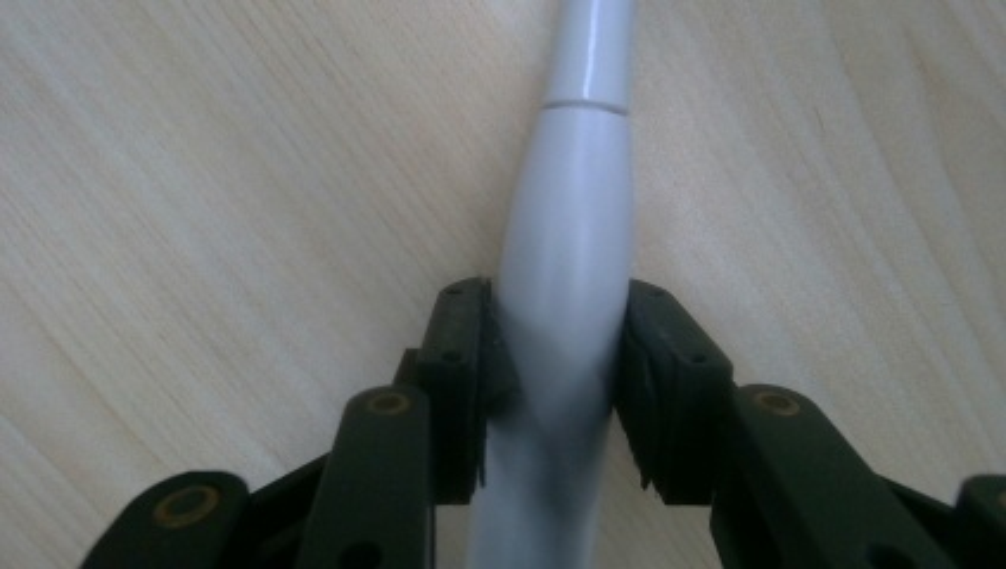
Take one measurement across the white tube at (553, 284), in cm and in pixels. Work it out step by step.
True span ≈ 2.1 cm
Opposite edges: (499, 279), (627, 292)
Apparent span = √((627 − 499)² + (292 − 279)²) = 129 px
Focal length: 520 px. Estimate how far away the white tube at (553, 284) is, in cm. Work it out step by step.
Distance = focal length × true span ÷ apparent span = 520 × 2.1 ÷ 129 = 8.5 cm
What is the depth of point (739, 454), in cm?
6.5
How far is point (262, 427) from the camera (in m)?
0.116
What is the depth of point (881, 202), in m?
0.109
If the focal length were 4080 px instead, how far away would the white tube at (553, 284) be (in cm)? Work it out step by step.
Distance = focal length × true span ÷ apparent span = 4080 × 2.1 ÷ 129 = 66.4 cm
